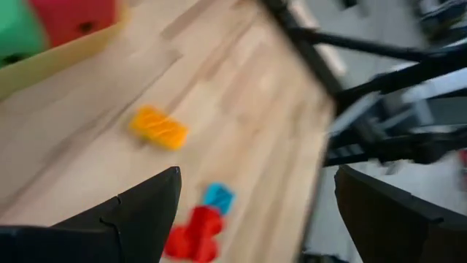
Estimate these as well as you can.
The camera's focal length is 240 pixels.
1. Suppose the lime-green block at pixel (23, 37) stays put and the blue block at pixel (220, 196) gets nudged toward it. Seen from the camera, does the blue block at pixel (220, 196) slide left or right?
left
2. If someone crossed the red block at pixel (71, 18) over to the gripper's opposite side, would it move left or right as seen by the camera?
right
3. If a bug swapped left and right in a detector, which object would it wrongly call the right one, the lime-green block at pixel (23, 37) or the blue block at pixel (220, 196)?
the lime-green block
